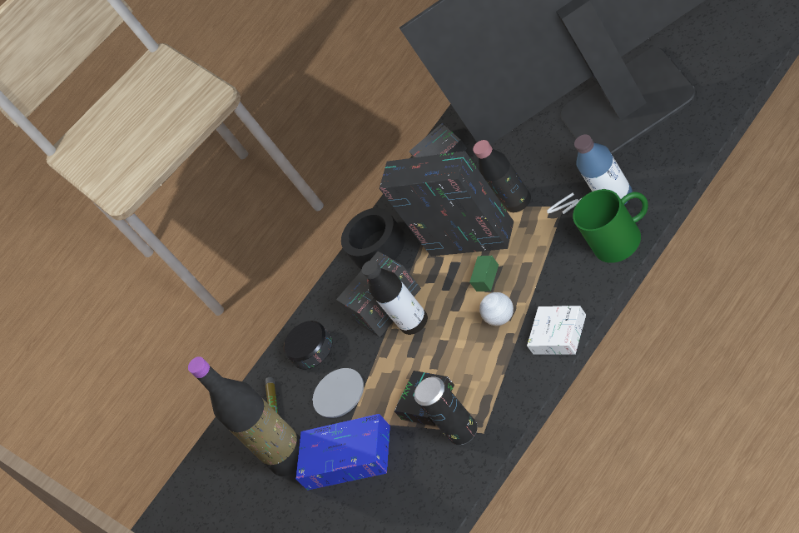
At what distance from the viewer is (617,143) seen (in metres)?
3.047

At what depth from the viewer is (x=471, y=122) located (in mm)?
2997

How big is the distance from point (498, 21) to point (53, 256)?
2.445 m

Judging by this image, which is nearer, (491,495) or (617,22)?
(491,495)

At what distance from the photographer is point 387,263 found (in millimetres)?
3043

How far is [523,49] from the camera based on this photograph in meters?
2.937

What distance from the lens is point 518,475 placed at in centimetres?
379.6

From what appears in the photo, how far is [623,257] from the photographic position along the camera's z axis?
289.8cm

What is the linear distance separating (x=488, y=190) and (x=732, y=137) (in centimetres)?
42.1

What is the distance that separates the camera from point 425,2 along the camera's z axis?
4.891 metres

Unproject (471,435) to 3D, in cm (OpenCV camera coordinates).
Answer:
(11.7, 27.4, 282.0)

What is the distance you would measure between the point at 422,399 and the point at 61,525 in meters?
1.887

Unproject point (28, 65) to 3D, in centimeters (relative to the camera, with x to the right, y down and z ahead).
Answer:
(-92.6, -50.2, 435.1)

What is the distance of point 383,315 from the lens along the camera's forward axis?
9.971ft

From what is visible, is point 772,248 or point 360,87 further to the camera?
point 360,87

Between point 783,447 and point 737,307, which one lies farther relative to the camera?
point 737,307

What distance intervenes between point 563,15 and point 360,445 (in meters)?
0.789
